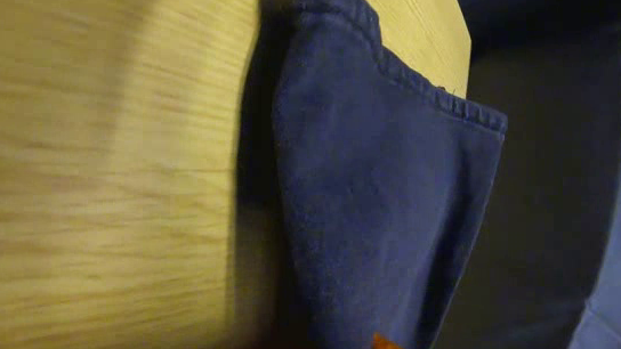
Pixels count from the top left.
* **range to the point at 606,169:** 269 millimeters
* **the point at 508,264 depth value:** 329 millimeters
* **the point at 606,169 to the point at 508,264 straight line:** 153 millimeters
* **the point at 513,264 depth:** 326 millimeters
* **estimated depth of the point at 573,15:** 292 millimeters
